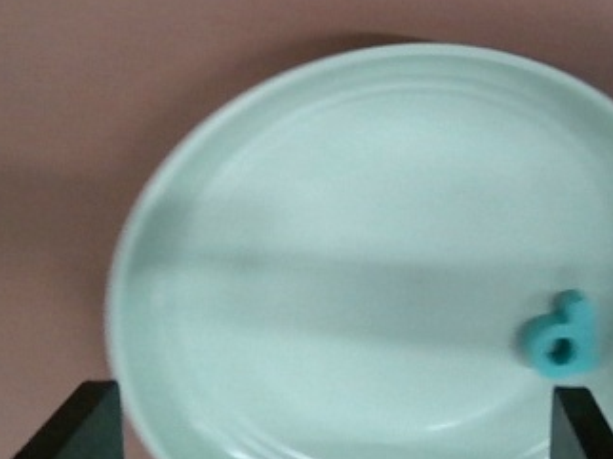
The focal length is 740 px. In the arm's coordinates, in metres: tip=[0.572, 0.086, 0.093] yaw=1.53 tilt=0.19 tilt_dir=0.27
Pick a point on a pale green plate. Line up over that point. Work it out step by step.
Pale green plate: pixel (341, 250)
Where the gripper would land: (340, 228)
Gap right in the image ≈ 0.000 m
Gap up in the image ≈ -0.008 m
Image right, in the arm's axes = (cos(yaw), sin(yaw)) = (cos(1.53), sin(1.53)) = (0.041, 0.999)
Image up, in the arm's axes = (-sin(yaw), cos(yaw)) = (-0.999, 0.041)
Move = gap right × image right + gap up × image up = 0.000 × (0.041, 0.999) + (-0.008) × (-0.999, 0.041) = (0.008, 0.000) m
Goal = tip + move = (0.572, 0.086) + (0.008, 0.000) = (0.580, 0.086) m
Length of the move = √(0.008² + 0.000²) = 0.008 m
Lined up already (within 0.02 m)? 0.008 < 0.02, so yes
